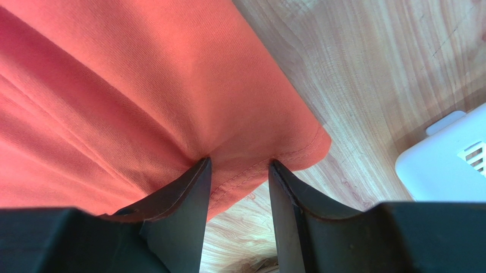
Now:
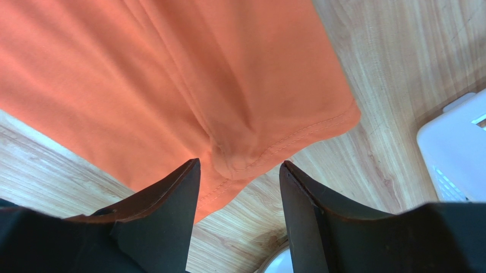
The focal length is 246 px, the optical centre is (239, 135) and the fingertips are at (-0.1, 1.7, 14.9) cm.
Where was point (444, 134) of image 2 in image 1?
[426, 167]
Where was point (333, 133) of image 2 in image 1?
[297, 166]
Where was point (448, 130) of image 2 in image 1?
[430, 161]
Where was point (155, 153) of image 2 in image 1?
[82, 203]
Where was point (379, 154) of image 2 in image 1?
[355, 180]
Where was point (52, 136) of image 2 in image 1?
out of view
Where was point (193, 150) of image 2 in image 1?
[127, 196]
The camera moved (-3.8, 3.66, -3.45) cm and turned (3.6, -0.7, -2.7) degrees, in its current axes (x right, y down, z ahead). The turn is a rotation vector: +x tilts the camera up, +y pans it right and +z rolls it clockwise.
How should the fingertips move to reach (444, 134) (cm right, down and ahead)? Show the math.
Match in image 1: (426, 167)
Lens distortion: small
With the camera's turn undone = (426, 167) rotated by (-3.6, 0.7, 2.7) degrees = (431, 192)
Shift in y = 192 − 134 = 58 px
Pixels from centre = 192 − 135 = 57 px
Depth = (focal length × move down − pixels from centre × move ahead) ÷ shift = (246 × 3.66 − 57 × (-3.45)) ÷ 58 = (900.36 − (-196.65)) ÷ 58 = 1097.01 ÷ 58 = 18.9 cm
Right of the camera ≈ 16.0 cm
Down from the camera ≈ -0.1 cm
From the fingertips = (right, down, depth) − fingertips = (16.0, -0.1, 18.9) − (-0.1, 1.7, 14.9) = (16.1, -1.8, 4.0) cm
Between the fingers? no
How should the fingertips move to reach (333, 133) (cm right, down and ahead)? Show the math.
Match in image 1: (297, 166)
Lens distortion: small
With the camera's turn undone = (297, 166) rotated by (-3.6, 0.7, 2.7) degrees = (299, 185)
Shift in y = 185 − 133 = 52 px
Pixels from centre = 185 − 135 = 50 px
Depth = (focal length × move down − pixels from centre × move ahead) ÷ shift = (246 × 3.66 − 50 × (-3.45)) ÷ 52 = (900.36 − (-172.5)) ÷ 52 = 1072.86 ÷ 52 = 20.6 cm
Right of the camera = (x − centre x) × depth ÷ focal length = (333 − 239) × 20.6 ÷ 246 = 7.9 cm
Down from the camera = (y − centre y) × depth ÷ focal length = (133 − 135) × 20.6 ÷ 246 = -0.2 cm
From the fingertips = (right, down, depth) − fingertips = (7.9, -0.2, 20.6) − (-0.1, 1.7, 14.9) = (8.0, -1.9, 5.7) cm
Between the fingers? no
